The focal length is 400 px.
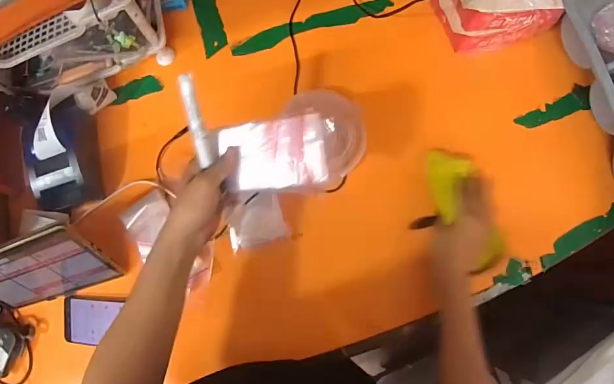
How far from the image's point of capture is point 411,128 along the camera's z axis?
0.587 m

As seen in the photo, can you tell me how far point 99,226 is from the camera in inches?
22.04

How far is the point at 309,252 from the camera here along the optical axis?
55.1 centimetres

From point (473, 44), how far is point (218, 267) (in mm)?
530

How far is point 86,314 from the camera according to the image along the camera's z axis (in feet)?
1.788

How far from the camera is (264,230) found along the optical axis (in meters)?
0.562

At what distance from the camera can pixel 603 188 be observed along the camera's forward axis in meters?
0.555

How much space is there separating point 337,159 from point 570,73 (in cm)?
46.7

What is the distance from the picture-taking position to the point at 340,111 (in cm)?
54.8

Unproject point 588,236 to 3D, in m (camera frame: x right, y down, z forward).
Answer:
(0.464, 0.081, 0.538)

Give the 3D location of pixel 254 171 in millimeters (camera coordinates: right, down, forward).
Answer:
(-58, -23, 439)

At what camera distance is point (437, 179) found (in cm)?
55.2

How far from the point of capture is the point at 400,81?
1.987 ft

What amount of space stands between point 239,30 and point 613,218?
28.89 inches

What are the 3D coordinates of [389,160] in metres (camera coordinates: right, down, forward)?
(0.121, -0.044, 0.575)
